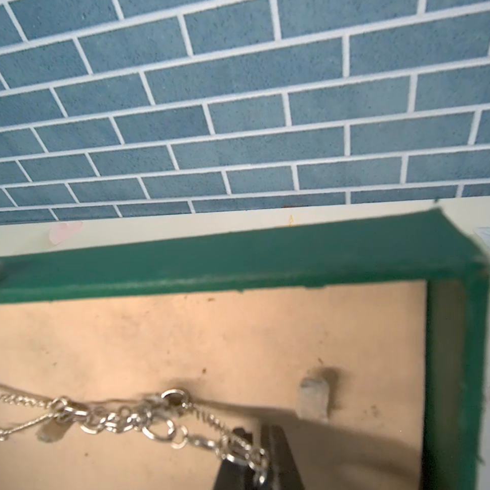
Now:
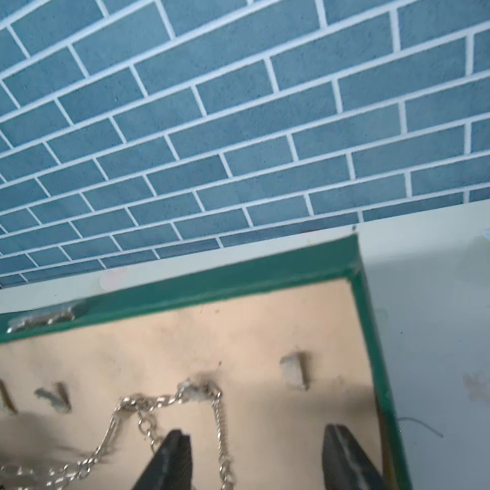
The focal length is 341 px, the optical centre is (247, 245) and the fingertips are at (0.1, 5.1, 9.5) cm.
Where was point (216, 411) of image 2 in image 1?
[191, 432]
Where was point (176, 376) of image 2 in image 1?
[138, 380]
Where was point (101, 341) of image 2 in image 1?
[31, 323]
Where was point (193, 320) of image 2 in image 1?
[172, 309]
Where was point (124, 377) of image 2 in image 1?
[61, 374]
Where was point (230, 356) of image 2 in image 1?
[220, 362]
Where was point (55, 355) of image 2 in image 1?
out of view
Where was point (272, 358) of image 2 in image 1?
[281, 372]
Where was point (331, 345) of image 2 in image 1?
[371, 364]
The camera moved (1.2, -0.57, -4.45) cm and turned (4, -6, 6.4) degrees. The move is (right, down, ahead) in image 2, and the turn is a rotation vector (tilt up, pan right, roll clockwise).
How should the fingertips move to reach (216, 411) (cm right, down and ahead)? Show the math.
In image 1: (191, 432)
Lens distortion: small
Without the rotation = (191, 432) rotated by (-4, 6, -6.4) degrees = (249, 466)
Disparity in y = 466 - 411 = 55 px
Pixels from centre = 466 - 245 = 221 px
Depth = (focal length × move down - pixels from centre × move ahead) / disparity = (341 × (-0.57) - 221 × (-4.45)) / 55 = (-194.37 - (-983.45)) / 55 = 789.08 / 55 = 14.3 cm
Right of the camera ≈ -1.3 cm
Down from the camera ≈ 6.5 cm
Offset = (right, down, depth) - fingertips = (-1.3, 6.5, 14.3) - (0.1, 5.1, 9.5) = (-1.4, 1.4, 4.8) cm
Is that point where the fingertips would close? no
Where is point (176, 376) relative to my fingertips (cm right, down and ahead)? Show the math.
In image 1: (138, 380)
Lens distortion: small, but non-square pixels can throw off triangulation
Depth ≈ 14.9 cm
Right of the camera ≈ -3.1 cm
Down from the camera ≈ 5.3 cm
Offset = (right, down, depth) - fingertips = (-3.1, 5.3, 14.9) - (0.1, 5.1, 9.5) = (-3.2, 0.2, 5.4) cm
Is that point where the fingertips would close? no
